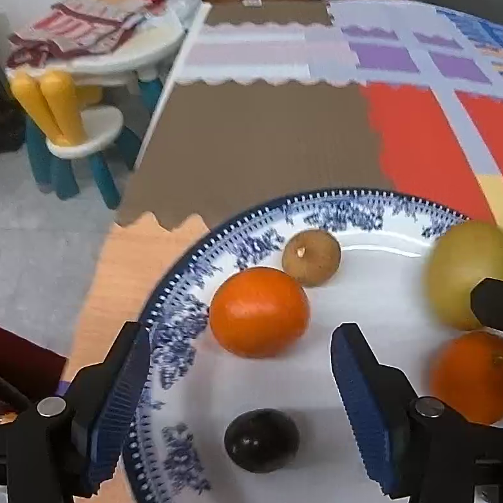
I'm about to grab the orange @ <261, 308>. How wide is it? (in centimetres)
3.8

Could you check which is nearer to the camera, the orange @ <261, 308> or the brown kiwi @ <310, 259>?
orange

